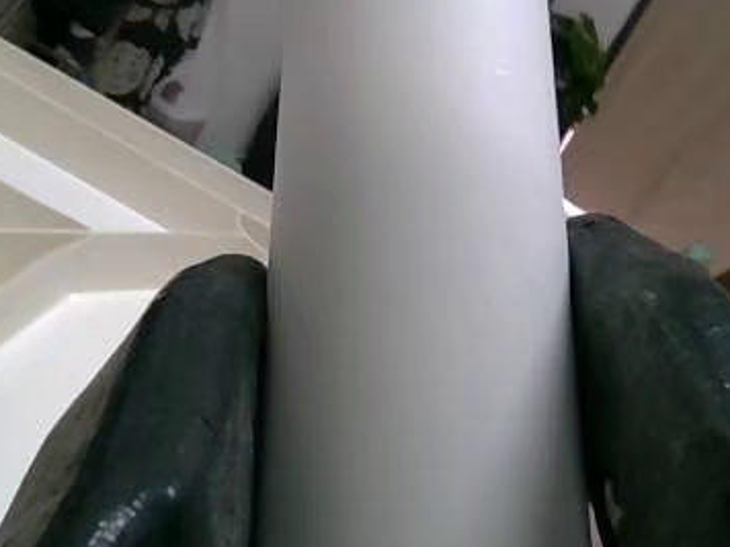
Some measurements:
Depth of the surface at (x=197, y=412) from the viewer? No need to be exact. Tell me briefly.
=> Maybe 0.06 metres.
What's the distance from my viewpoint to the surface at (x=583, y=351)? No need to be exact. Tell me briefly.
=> I'd estimate 0.08 metres.
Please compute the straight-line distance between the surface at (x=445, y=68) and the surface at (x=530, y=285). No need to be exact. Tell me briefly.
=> It's about 0.02 metres.
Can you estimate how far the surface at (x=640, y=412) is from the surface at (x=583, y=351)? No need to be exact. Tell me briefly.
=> The distance is about 0.01 metres.
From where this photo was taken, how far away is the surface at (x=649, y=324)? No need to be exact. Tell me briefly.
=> About 0.07 metres.
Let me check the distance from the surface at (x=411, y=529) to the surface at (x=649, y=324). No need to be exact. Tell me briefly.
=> Approximately 0.03 metres.
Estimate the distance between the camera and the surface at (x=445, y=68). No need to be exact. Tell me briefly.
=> That's 0.08 metres.
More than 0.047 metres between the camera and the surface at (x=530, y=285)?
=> yep
